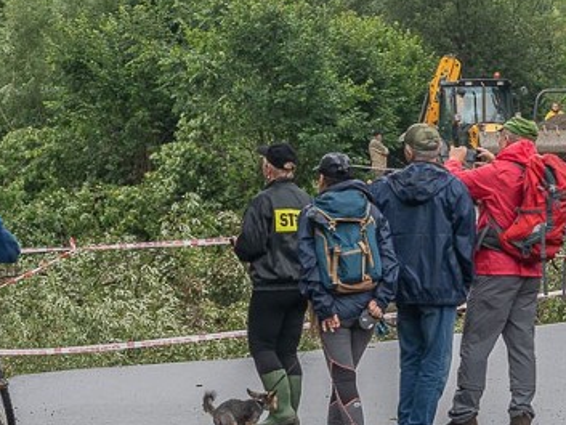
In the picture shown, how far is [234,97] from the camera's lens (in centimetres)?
3916

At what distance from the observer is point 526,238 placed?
10.7 meters

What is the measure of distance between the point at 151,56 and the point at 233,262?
51.4 ft

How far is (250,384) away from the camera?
14.6m

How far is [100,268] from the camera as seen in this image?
84.4 ft

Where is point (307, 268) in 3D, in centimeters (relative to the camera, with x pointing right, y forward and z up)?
(14, 1004, -32)

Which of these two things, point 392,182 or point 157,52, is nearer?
point 392,182

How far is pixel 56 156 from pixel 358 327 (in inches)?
1314

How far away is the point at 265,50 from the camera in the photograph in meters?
40.3

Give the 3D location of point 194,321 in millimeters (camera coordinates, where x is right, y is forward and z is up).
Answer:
(-1242, 24731, -1532)

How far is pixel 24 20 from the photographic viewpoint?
55.9m

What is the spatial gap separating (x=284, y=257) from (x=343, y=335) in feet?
3.90

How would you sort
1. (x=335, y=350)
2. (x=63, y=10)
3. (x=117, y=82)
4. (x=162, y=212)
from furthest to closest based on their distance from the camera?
(x=63, y=10) > (x=117, y=82) > (x=162, y=212) > (x=335, y=350)

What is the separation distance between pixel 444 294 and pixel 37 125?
43581 mm

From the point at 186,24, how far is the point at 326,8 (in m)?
3.55

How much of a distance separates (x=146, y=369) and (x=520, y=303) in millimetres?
6154

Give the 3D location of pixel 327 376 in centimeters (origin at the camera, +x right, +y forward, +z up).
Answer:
(37, 1476, -136)

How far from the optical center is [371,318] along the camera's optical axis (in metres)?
10.0

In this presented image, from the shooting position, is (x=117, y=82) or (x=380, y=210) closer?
(x=380, y=210)

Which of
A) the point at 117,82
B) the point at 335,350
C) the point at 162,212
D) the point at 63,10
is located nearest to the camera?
the point at 335,350

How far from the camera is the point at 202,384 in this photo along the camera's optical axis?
14831mm

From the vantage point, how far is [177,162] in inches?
1458

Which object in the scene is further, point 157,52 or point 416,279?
point 157,52
